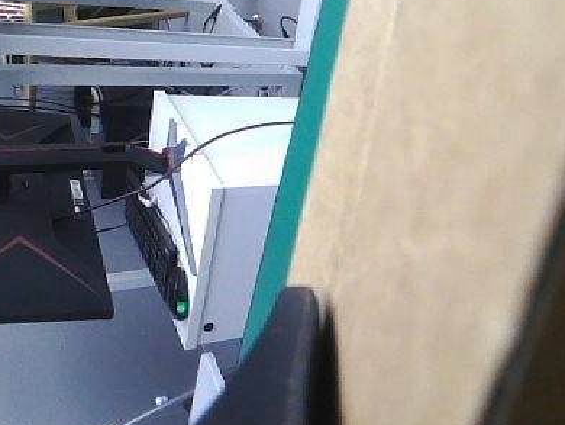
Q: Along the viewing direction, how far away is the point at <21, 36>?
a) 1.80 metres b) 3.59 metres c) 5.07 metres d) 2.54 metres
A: a
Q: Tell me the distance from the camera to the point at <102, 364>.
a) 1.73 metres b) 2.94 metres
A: b
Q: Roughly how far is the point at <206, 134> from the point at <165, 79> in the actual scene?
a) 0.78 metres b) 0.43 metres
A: b
